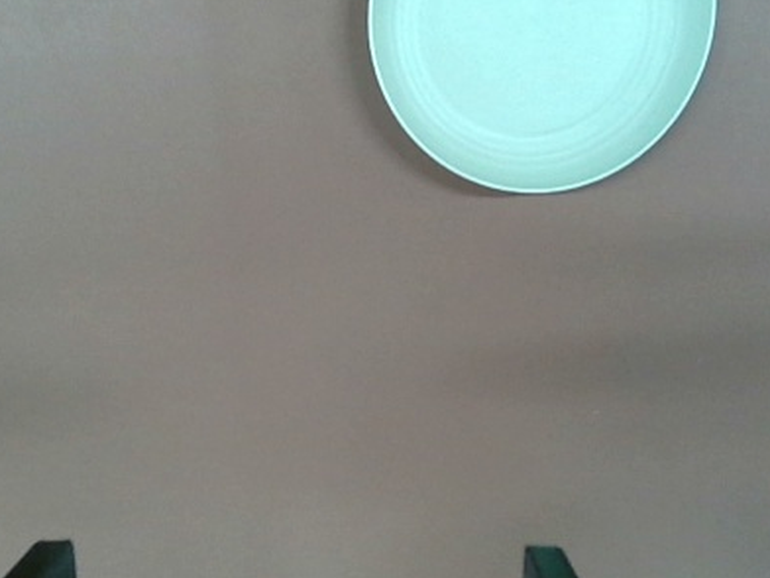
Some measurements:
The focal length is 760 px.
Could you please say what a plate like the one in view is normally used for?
Serving food

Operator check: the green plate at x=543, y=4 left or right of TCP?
right

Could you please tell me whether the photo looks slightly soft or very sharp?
Slightly soft

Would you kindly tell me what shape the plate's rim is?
Round

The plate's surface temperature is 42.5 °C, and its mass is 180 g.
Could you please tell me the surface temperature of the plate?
42.5 °C

